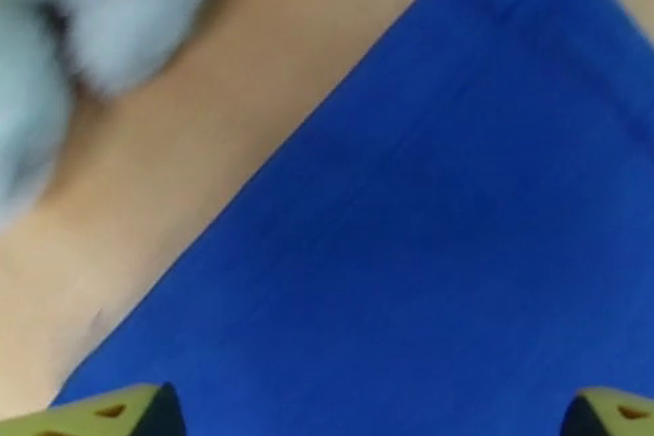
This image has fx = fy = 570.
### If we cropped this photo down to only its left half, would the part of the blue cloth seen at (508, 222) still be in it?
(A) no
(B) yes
A

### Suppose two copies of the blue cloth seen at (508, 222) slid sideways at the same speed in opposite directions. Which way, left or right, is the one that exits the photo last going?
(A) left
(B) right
A

